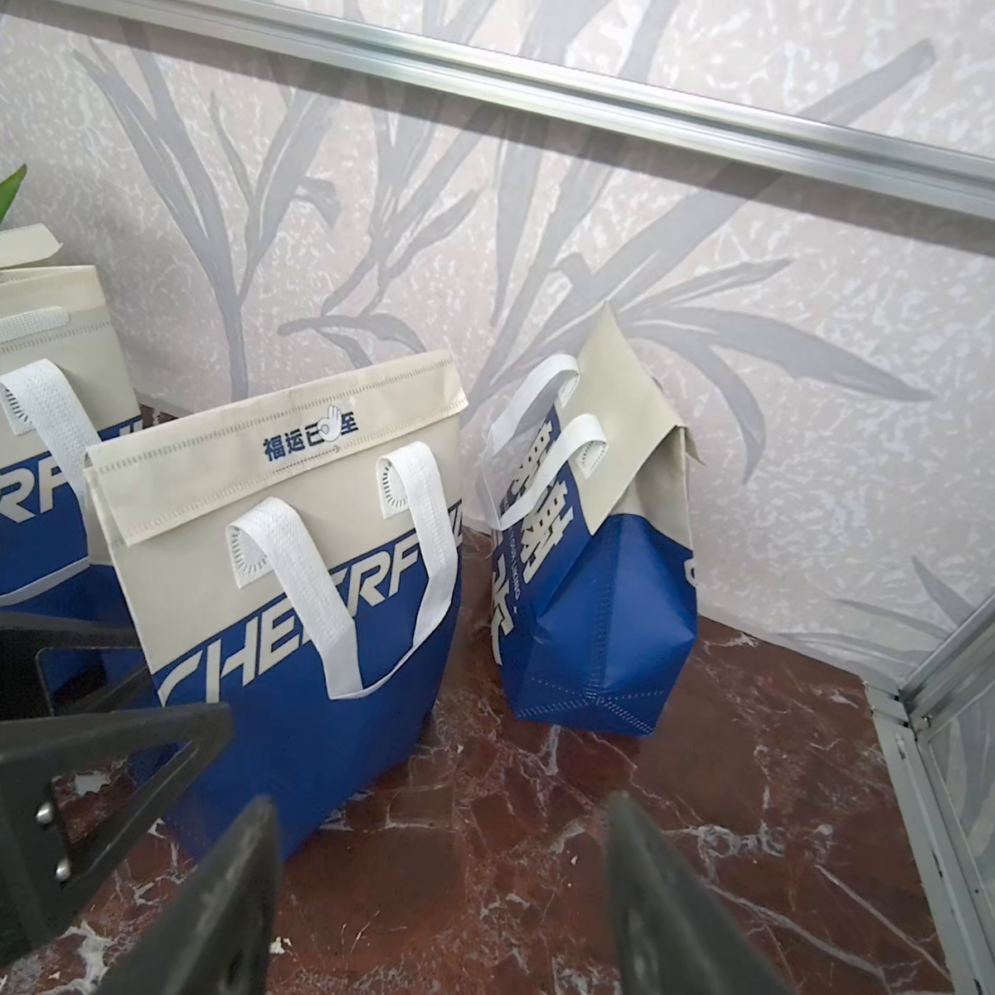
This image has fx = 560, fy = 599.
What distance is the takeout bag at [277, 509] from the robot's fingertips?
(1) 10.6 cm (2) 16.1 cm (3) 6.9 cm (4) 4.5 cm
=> 2
